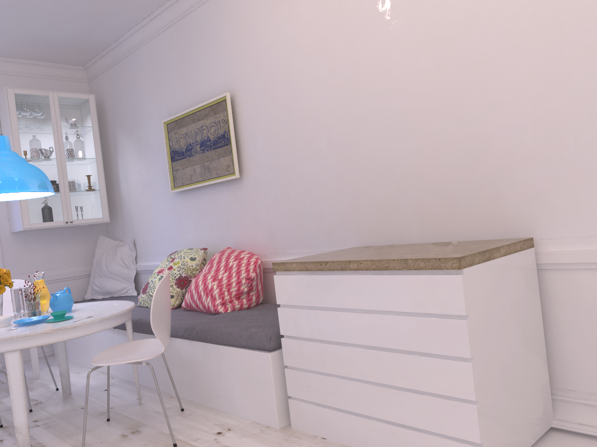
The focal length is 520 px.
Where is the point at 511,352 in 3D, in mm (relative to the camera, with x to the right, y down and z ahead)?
(853, 518, 2075)

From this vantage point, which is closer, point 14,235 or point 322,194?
point 322,194

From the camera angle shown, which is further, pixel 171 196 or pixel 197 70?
pixel 171 196

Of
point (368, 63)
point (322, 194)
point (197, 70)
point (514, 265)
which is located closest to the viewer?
point (514, 265)

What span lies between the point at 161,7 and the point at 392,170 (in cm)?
264

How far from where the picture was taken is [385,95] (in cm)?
286

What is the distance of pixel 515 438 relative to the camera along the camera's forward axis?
205 centimetres

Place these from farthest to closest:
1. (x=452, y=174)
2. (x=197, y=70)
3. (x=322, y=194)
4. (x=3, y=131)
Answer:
1. (x=3, y=131)
2. (x=197, y=70)
3. (x=322, y=194)
4. (x=452, y=174)

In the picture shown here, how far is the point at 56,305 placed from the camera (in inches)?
126

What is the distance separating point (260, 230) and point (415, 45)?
1.68m

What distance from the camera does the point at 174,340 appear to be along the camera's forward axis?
3.29 m

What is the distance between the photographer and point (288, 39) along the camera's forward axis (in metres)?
3.36

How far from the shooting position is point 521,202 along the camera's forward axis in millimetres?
2371

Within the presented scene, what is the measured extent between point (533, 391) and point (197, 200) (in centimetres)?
293

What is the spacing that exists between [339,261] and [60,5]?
3305mm

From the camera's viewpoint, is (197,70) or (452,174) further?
(197,70)

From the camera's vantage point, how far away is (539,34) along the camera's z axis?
2248mm

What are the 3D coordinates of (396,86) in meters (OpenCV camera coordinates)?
(0.53, -0.74, 2.80)

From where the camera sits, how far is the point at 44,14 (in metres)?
4.19

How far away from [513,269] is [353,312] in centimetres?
69

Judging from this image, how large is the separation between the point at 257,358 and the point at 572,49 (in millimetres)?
2039

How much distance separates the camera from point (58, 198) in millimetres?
4934

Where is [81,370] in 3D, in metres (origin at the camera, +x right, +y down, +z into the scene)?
(-1.81, 1.23, 4.31)
